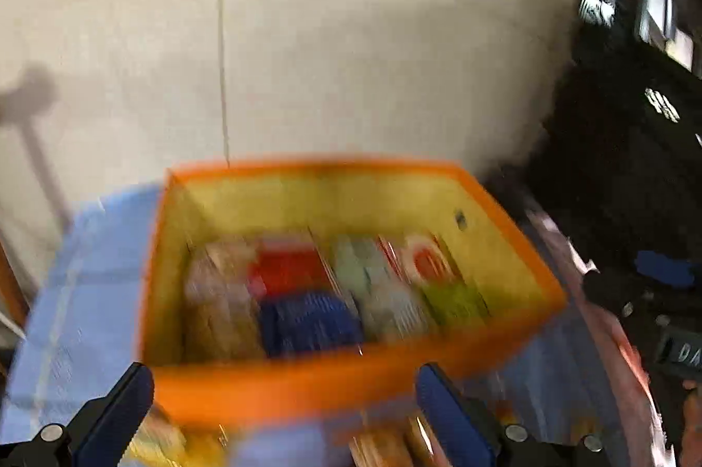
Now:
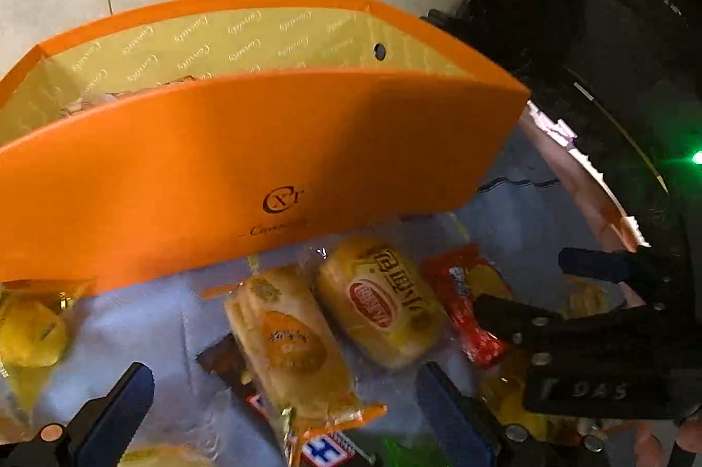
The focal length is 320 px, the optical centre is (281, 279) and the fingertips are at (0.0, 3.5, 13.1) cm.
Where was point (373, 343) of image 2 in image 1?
out of view
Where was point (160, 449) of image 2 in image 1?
out of view
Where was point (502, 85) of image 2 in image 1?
[555, 299]
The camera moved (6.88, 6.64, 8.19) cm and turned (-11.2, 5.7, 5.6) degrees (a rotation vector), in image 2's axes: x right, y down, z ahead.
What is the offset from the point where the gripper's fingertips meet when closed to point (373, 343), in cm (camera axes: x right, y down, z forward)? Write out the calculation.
Match in image 1: out of view, so can't triangulate
Depth by eye ≈ 13.5 cm
Right of the camera ≈ 4.1 cm
Down from the camera ≈ 2.8 cm
From the fingertips = (right, down, depth) - fingertips = (4.1, 2.8, 13.5) - (0.0, 3.5, 13.1) = (4.1, -0.7, 0.4) cm
Would the fingertips close on that exact spot? maybe
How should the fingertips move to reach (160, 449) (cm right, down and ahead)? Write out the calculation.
Match in image 1: out of view, so can't triangulate
Depth by eye ≈ 12.2 cm
Right of the camera ≈ -5.4 cm
Down from the camera ≈ 7.6 cm
From the fingertips = (right, down, depth) - fingertips = (-5.4, 7.6, 12.2) - (0.0, 3.5, 13.1) = (-5.4, 4.1, -0.9) cm
Would the fingertips close on that exact spot? no
